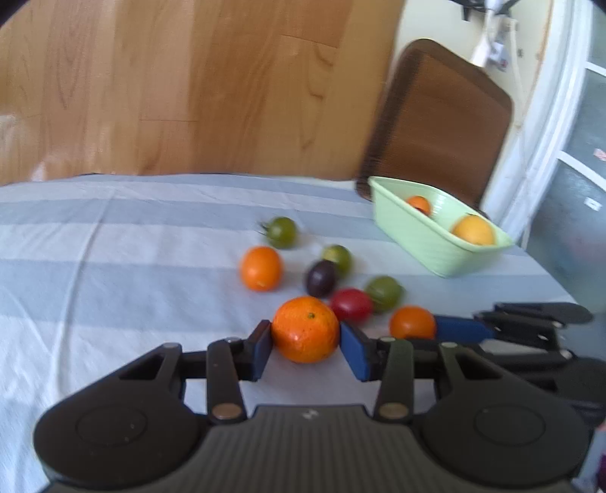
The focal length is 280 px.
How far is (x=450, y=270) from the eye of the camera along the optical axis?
278mm

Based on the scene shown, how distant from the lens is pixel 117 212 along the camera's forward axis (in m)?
0.235

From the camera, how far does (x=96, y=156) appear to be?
29.9 centimetres

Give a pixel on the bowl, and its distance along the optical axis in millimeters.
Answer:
[417, 235], 291 millimeters

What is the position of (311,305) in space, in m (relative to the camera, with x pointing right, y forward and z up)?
(0.001, 0.147, -0.023)

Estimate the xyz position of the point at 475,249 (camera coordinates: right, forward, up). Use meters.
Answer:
(0.162, 0.245, 0.011)

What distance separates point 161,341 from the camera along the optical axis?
0.144m

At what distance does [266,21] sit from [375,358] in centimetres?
40.9

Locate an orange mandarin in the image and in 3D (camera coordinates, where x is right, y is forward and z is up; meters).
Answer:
(305,329), at (-0.002, 0.137, -0.034)

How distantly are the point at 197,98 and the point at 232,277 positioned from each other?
278mm

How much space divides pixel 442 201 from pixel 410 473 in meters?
0.440

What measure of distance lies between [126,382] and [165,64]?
0.387 metres

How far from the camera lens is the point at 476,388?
0.062 metres

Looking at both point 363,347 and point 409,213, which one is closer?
point 363,347

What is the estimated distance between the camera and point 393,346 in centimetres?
9.8

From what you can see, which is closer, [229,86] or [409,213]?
[409,213]

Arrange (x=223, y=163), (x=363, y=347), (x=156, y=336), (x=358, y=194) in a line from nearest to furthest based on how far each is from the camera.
(x=363, y=347), (x=156, y=336), (x=223, y=163), (x=358, y=194)

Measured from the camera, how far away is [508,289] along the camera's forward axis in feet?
1.022

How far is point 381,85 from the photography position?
37.9cm
